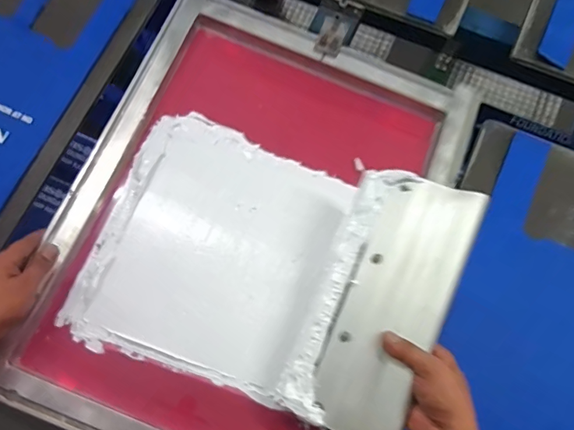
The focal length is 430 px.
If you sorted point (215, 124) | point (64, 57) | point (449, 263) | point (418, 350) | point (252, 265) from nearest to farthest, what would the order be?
1. point (418, 350)
2. point (449, 263)
3. point (252, 265)
4. point (215, 124)
5. point (64, 57)

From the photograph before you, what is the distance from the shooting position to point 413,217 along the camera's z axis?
1.709 ft

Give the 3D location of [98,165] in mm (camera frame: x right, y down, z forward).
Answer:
(-254, -65, 560)

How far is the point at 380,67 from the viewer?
0.714m

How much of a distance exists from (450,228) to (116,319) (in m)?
0.416

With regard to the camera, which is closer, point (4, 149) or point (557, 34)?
point (4, 149)

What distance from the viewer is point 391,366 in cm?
45.4

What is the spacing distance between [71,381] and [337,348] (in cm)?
32.2

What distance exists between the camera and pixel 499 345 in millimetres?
689

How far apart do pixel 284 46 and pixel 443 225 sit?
380 millimetres

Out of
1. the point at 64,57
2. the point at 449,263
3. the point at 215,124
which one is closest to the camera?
the point at 449,263

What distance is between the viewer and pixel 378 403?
17.41 inches

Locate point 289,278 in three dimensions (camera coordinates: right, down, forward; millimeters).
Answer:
(1, 87, 576)

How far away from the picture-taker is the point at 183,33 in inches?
26.42

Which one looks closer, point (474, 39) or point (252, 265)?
point (252, 265)

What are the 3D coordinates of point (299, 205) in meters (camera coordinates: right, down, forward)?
(0.015, -0.010, 0.616)

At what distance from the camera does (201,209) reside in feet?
1.940

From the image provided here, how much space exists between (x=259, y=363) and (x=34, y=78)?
0.714 m

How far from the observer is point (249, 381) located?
52.4 centimetres

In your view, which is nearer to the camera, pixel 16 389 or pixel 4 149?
pixel 16 389

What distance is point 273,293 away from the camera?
0.567m

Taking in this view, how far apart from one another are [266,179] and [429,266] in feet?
0.827

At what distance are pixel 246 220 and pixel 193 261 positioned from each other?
9.3 cm
